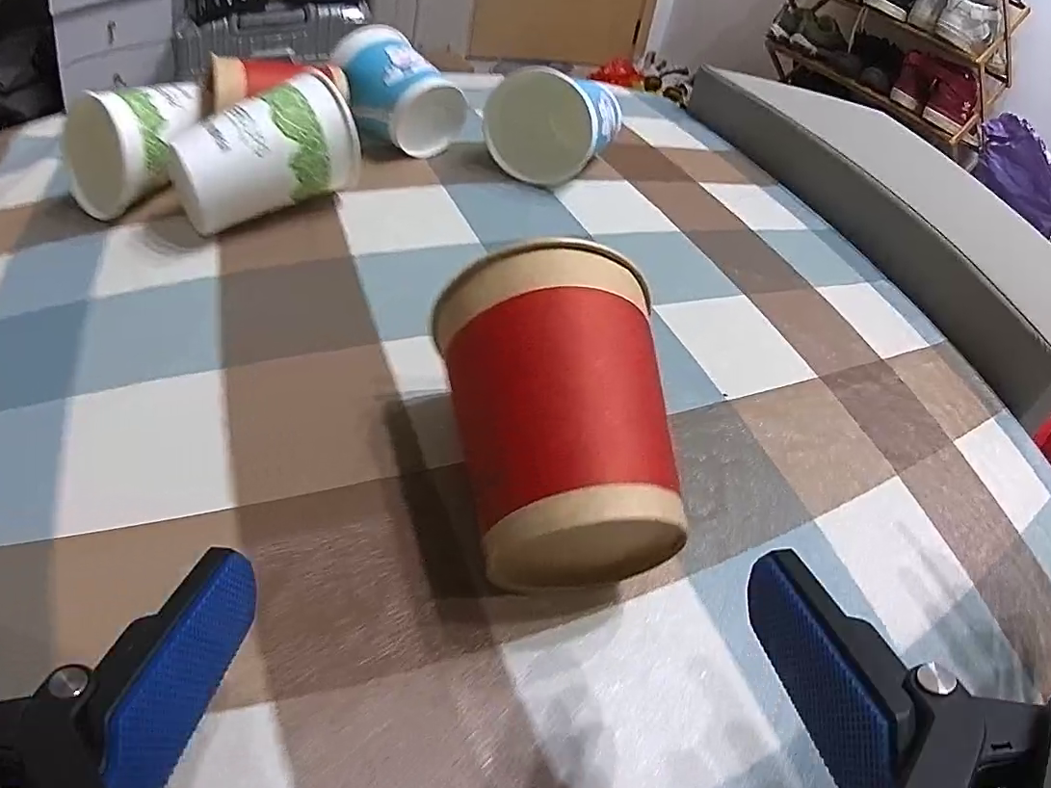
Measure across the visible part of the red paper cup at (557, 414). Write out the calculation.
True size ≈ 5.6 cm
Endpoints: (457, 432), (664, 397)
Apparent size = √((664 - 457)² + (432 - 397)²) = 210 px
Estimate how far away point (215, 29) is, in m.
1.007
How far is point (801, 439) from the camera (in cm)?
22.4
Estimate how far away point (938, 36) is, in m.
0.847
